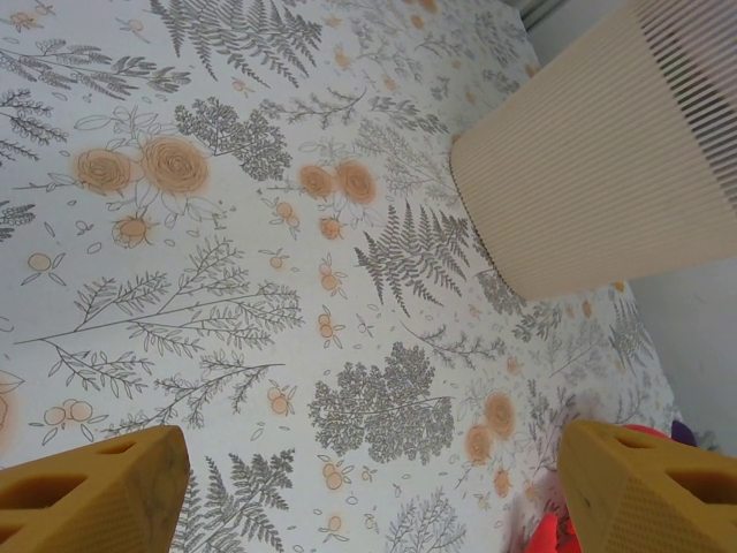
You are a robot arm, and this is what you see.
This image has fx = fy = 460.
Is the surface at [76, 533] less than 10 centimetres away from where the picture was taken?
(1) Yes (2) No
(1)

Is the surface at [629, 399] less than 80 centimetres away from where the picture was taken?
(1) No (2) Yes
(2)

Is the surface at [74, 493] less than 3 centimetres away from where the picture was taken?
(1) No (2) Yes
(1)

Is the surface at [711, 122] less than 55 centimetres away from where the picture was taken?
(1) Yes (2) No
(1)

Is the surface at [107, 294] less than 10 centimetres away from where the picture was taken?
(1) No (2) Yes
(1)

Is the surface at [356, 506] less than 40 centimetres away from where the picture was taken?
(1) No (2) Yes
(2)

